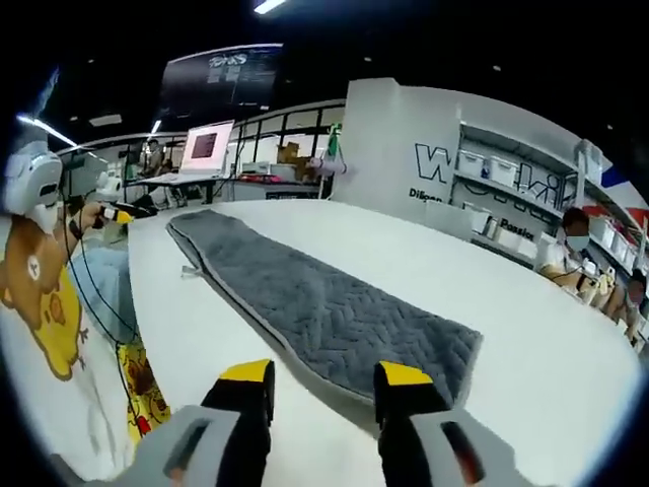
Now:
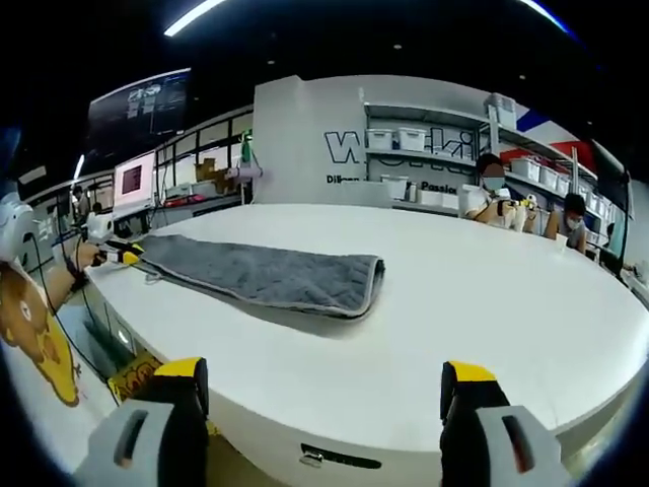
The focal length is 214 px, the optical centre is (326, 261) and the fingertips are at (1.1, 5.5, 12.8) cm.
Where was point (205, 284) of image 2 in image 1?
[250, 310]
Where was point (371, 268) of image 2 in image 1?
[472, 354]
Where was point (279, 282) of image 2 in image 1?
[353, 343]
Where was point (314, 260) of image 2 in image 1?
[402, 312]
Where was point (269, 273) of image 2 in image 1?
[341, 320]
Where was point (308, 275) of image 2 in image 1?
[393, 340]
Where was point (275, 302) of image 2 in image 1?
[343, 382]
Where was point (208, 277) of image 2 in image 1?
[257, 300]
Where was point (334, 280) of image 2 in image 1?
[424, 358]
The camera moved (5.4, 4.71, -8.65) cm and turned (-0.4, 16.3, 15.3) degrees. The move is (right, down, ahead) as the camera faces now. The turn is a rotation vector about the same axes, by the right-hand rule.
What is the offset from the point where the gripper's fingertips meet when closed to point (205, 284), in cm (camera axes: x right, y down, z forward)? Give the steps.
Same point in image 1: (250, 310)
Lens distortion: large, but it mostly cancels out here
Corrected for the turn = (250, 310) rotated by (0.4, -16.3, -15.3) degrees = (192, 346)
Parallax in y = 346 - 284 = 62 px
Pixels from centre = 346 - 261 = 85 px
Depth = (focal length · move down - pixels from centre · move ahead) / parallax = (214 · 4.71 - 85 · (-8.65)) / 62 = (1007.94 - (-735.25)) / 62 = 1743.19 / 62 = 28.1 cm
Right of the camera ≈ -18.0 cm
Down from the camera ≈ 3.4 cm
From the fingertips = (right, down, depth) - fingertips = (-18.0, 3.4, 28.1) - (1.1, 5.5, 12.8) = (-19.1, -2.1, 15.3) cm
If I closed now, would that point be between the fingertips? no
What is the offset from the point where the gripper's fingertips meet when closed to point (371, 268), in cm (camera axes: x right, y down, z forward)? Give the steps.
Same point in image 1: (472, 354)
Lens distortion: too large to triangulate
Estimated depth ≈ 28.5 cm
Right of the camera ≈ 6.2 cm
Down from the camera ≈ 0.9 cm
From the fingertips = (right, down, depth) - fingertips = (6.2, 0.9, 28.5) - (1.1, 5.5, 12.8) = (5.1, -4.6, 15.7) cm
If I closed now, would that point be between the fingertips? no
